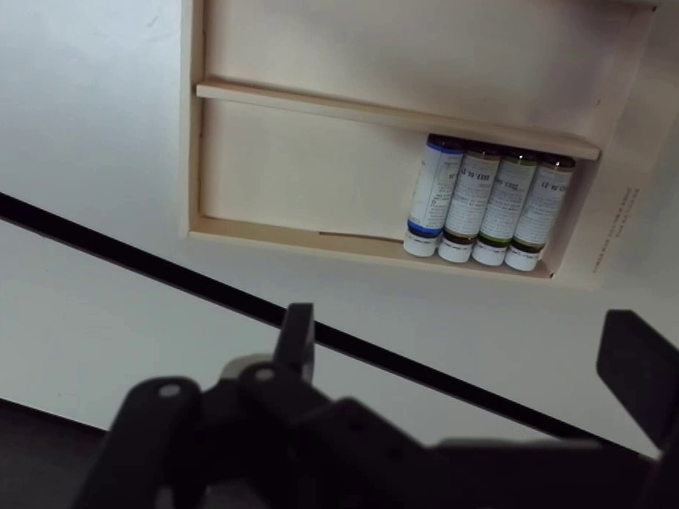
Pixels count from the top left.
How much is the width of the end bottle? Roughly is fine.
2 centimeters

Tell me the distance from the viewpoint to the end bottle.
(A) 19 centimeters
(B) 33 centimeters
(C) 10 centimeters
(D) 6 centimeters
B

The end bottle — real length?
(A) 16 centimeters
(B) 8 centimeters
B

